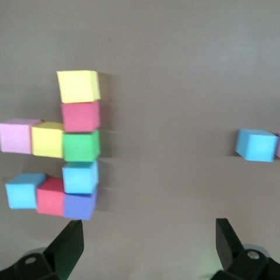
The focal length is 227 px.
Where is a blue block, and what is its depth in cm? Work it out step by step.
Position in the image: (257, 145)
Opposite edges: (236, 143), (276, 147)
Span in the image = √((276 − 236)² + (147 − 143)²) = 40 px
Physical span ≈ 8.7 cm
Distance from the camera = focal length × physical span / span in the image = 227 × 8.7 / 40 = 49.4 cm
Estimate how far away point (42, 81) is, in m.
0.49
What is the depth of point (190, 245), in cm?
63.7
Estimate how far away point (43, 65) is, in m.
0.49
